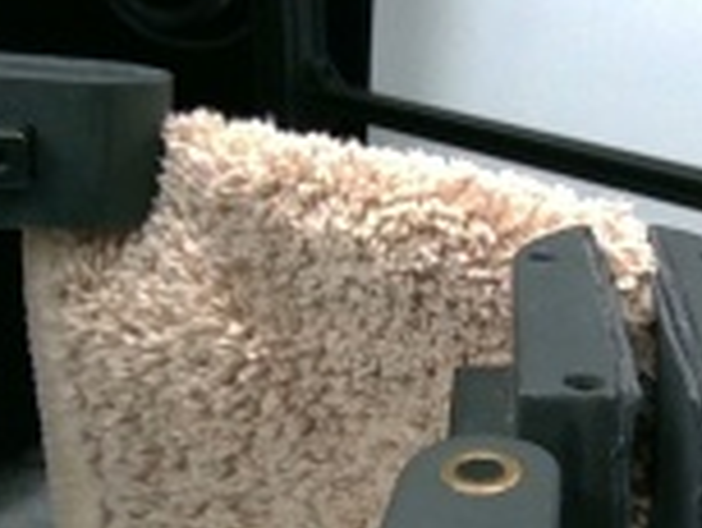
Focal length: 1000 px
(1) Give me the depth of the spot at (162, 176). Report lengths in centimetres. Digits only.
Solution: 16.8
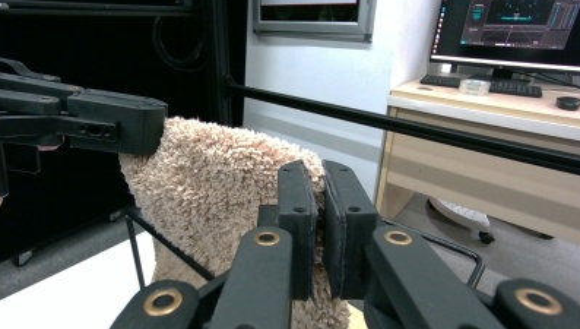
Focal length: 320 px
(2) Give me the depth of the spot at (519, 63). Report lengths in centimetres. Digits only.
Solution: 133.0
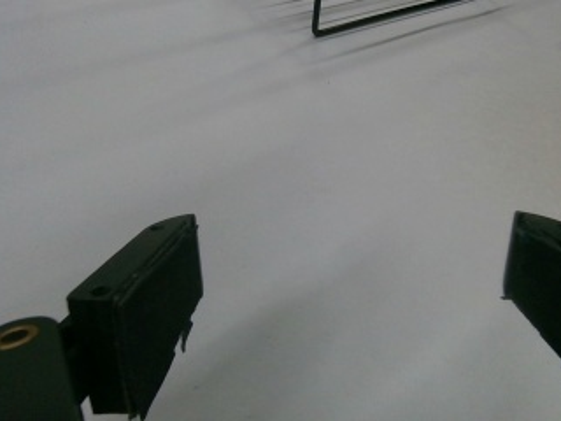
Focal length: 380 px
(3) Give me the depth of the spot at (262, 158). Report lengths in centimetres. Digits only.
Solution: 19.1
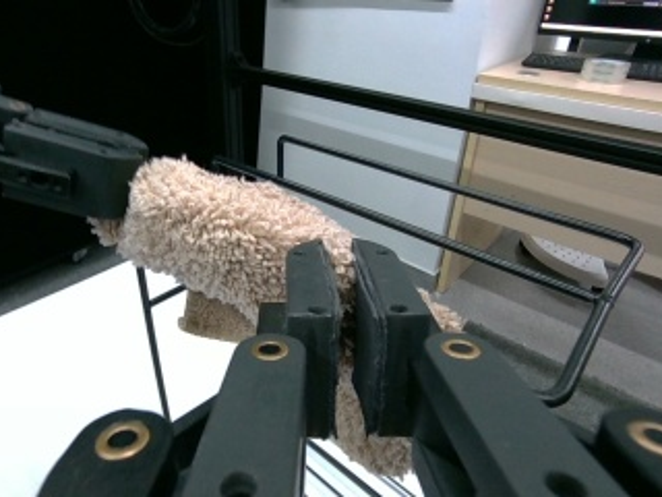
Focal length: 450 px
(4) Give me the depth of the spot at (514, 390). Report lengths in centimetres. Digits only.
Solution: 6.2
